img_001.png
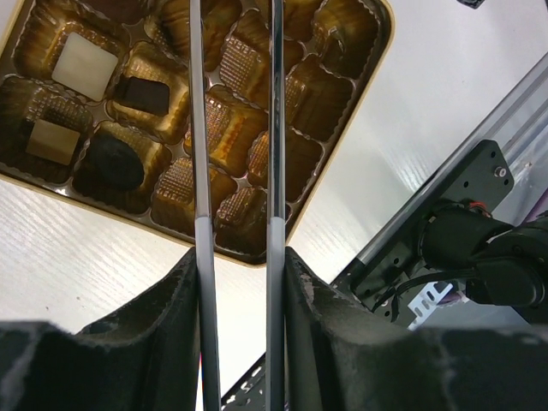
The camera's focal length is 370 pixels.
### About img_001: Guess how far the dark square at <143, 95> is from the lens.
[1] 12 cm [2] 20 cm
[2]

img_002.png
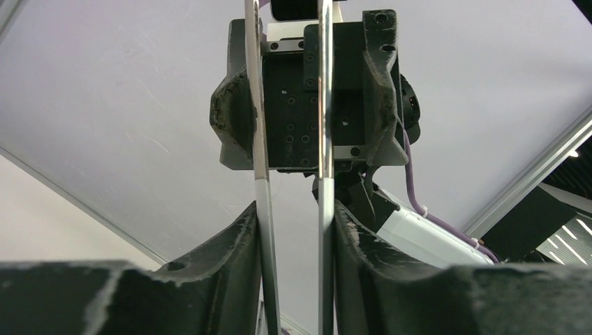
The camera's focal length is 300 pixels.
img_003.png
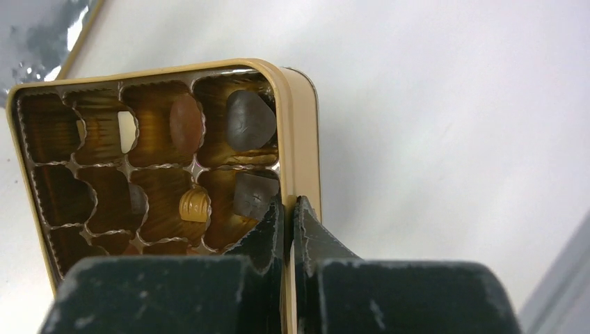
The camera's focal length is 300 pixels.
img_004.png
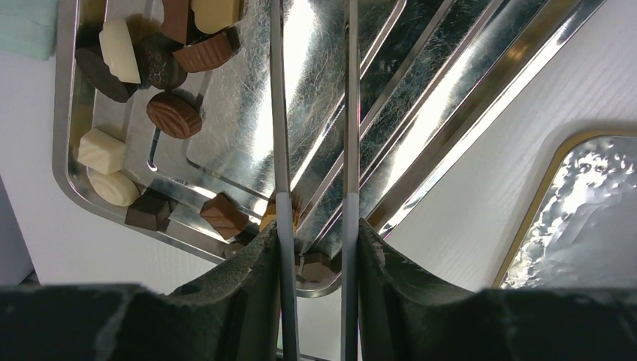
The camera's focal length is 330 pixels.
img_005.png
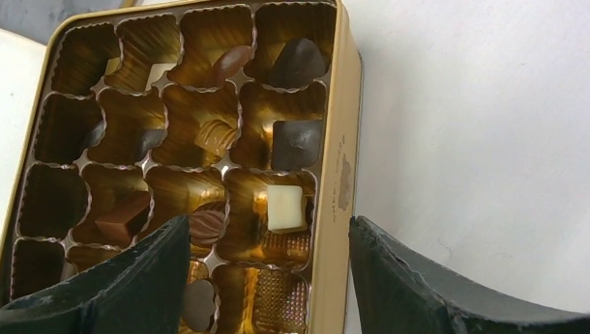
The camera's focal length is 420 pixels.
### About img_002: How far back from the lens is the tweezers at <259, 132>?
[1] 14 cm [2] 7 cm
[1]

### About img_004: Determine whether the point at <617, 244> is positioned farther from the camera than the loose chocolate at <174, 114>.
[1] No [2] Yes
[2]

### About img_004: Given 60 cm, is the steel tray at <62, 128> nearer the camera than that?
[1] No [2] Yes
[2]

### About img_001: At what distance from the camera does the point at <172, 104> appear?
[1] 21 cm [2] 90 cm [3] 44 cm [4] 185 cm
[1]

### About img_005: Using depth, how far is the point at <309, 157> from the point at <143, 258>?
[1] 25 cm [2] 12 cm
[2]

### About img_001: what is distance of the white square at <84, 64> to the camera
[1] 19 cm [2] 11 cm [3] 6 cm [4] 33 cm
[1]

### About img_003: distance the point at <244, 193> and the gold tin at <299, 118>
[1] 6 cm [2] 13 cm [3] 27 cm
[1]

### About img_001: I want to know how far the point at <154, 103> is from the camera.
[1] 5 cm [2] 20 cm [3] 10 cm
[2]

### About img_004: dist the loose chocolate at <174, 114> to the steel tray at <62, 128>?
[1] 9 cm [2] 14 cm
[1]

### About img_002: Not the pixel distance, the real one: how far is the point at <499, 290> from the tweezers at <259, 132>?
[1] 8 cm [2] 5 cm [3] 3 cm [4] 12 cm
[4]

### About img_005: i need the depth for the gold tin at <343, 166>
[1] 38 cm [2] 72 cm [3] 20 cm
[3]

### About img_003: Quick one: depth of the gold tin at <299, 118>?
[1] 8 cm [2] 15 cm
[2]

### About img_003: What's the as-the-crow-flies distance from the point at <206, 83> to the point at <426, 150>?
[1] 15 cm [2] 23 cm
[2]

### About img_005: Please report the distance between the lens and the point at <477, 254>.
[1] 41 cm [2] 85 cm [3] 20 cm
[3]

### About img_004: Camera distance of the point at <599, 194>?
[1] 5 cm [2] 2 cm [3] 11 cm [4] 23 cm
[4]

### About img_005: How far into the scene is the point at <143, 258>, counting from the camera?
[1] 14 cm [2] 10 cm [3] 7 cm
[2]

